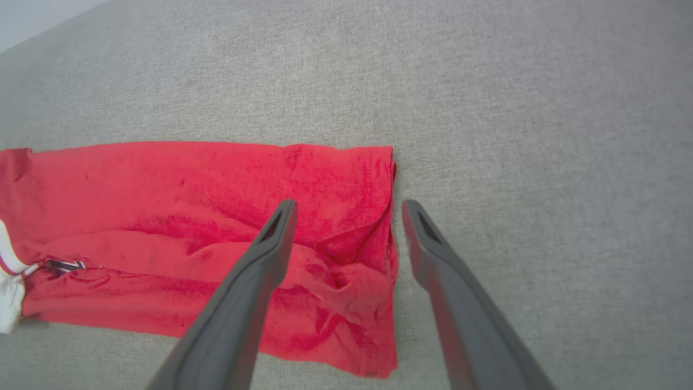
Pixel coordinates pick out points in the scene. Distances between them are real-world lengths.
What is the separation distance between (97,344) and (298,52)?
0.276m

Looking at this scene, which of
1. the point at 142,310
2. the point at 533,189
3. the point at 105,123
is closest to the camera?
the point at 533,189

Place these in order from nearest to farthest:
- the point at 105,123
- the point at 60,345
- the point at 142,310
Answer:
the point at 142,310, the point at 60,345, the point at 105,123

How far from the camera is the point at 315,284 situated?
14.1 cm

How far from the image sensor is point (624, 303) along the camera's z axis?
13.0 centimetres

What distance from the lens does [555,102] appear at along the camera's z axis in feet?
0.527

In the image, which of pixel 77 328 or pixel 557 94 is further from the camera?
pixel 77 328

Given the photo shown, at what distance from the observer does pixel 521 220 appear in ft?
0.487

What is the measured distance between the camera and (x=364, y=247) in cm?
15.8

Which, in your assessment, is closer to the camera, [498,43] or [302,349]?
[302,349]

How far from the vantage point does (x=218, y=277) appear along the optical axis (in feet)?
0.528

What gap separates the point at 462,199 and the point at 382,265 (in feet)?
0.202

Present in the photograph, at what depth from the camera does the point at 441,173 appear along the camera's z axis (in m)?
0.164

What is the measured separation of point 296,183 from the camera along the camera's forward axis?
0.574ft

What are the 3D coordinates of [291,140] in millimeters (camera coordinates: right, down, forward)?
(-38, -37, 188)

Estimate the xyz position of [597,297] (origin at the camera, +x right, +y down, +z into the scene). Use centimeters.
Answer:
(13.3, 5.6, 13.3)

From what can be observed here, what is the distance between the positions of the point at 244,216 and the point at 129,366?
0.143m

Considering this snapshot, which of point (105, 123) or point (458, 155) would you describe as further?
point (105, 123)

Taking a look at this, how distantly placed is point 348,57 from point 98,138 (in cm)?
24.1

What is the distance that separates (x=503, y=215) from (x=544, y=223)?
0.072 feet

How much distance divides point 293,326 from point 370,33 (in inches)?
8.43

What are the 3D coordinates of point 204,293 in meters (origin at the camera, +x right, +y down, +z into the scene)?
(-0.091, 0.066, 0.170)

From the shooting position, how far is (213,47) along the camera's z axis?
23.9cm
